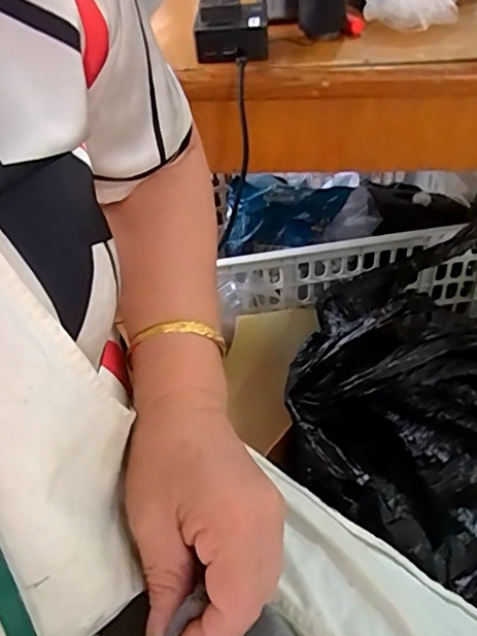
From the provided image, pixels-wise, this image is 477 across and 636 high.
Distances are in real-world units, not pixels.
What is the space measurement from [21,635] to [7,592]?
0.021 metres

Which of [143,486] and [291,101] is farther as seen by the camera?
[291,101]

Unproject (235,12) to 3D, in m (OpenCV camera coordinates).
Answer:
(-0.003, -0.301, 0.559)

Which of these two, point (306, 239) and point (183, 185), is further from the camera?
point (306, 239)

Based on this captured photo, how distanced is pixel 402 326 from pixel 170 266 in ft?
1.584

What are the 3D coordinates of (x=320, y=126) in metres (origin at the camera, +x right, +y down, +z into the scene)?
(0.084, -0.195, 0.581)

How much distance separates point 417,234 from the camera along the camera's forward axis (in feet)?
2.738

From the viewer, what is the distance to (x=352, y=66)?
54.4 cm

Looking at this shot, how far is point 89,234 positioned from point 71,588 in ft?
0.482

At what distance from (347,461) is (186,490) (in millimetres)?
393

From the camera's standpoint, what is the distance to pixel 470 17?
2.150ft

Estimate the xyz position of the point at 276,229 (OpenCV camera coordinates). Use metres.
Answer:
(0.061, -0.142, 0.916)

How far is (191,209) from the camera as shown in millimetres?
368

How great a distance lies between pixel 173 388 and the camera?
0.314 meters

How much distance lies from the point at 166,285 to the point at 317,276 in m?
0.578

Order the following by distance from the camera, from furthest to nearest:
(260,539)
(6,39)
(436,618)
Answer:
1. (436,618)
2. (260,539)
3. (6,39)

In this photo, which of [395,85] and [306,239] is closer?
[395,85]

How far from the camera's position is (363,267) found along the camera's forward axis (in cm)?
87.1

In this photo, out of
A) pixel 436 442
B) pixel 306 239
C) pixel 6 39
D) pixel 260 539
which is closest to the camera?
pixel 6 39

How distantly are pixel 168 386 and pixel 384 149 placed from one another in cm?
39.9

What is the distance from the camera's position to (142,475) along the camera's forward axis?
286 millimetres

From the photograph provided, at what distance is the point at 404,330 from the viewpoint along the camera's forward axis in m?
0.755

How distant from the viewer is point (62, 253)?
21.5cm
